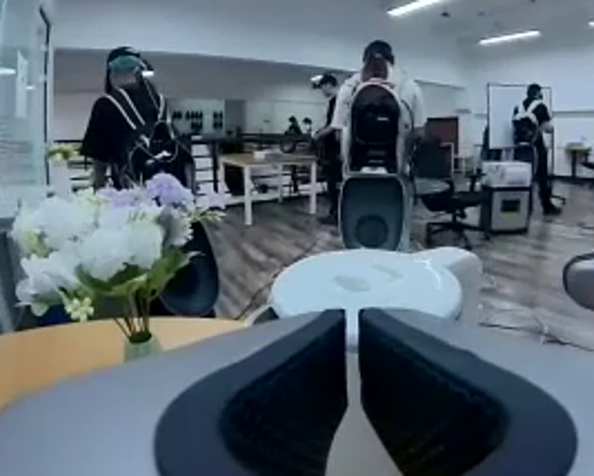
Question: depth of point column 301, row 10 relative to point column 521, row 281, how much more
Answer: 1.88 metres

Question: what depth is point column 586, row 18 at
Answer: 3.35 metres

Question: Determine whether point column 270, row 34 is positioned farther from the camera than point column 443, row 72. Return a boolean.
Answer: false

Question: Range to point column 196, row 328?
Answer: 0.63 metres

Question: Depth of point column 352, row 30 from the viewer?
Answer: 4.35 metres

